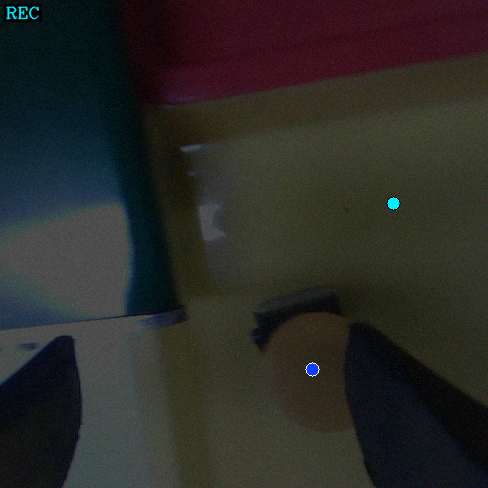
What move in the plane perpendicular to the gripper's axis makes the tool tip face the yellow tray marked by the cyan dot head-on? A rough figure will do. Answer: 8 cm right, then 0 cm up
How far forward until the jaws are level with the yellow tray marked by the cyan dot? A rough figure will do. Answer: 13 cm
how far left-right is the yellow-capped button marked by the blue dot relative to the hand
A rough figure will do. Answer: 3 cm right
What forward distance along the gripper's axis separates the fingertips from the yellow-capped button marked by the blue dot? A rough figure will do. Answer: 4 cm
